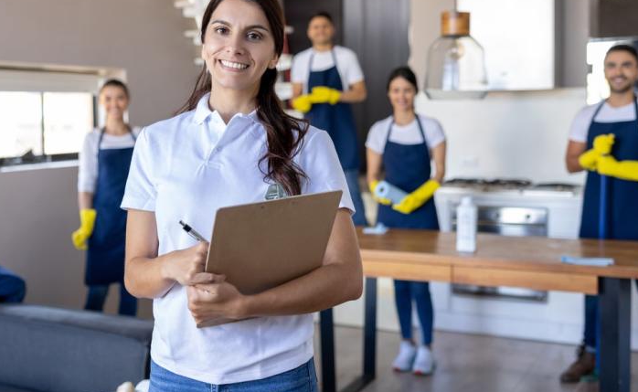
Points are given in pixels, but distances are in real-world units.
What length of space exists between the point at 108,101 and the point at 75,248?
3.06 ft

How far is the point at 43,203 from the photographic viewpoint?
462 centimetres

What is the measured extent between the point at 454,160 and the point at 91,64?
2.32 m

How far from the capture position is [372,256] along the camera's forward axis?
3.69m

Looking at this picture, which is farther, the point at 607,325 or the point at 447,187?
the point at 447,187

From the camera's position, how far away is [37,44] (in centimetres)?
452

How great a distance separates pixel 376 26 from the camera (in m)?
7.23

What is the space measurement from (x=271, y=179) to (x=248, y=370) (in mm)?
312

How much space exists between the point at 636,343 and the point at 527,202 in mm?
952

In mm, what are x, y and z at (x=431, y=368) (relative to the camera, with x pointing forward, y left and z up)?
(4427, -563, -863)

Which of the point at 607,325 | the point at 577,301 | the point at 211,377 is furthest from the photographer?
the point at 577,301

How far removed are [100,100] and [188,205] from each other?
3.34 m

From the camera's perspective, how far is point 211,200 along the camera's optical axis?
1.44m

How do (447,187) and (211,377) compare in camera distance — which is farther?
(447,187)

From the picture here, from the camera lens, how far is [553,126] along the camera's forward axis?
5375 millimetres

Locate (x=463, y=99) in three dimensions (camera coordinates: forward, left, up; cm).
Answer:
(542, -88, 59)

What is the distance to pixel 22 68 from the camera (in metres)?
4.64

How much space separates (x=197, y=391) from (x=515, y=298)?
388 centimetres

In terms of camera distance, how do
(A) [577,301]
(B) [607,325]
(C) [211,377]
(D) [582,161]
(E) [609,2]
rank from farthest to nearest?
(E) [609,2] > (A) [577,301] > (D) [582,161] > (B) [607,325] > (C) [211,377]

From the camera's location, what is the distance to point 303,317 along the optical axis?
1.49 metres

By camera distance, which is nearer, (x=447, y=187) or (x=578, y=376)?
(x=578, y=376)

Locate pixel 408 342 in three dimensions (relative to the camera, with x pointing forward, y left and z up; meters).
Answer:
(4.55, -0.46, -0.75)

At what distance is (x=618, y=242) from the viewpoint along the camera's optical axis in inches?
150
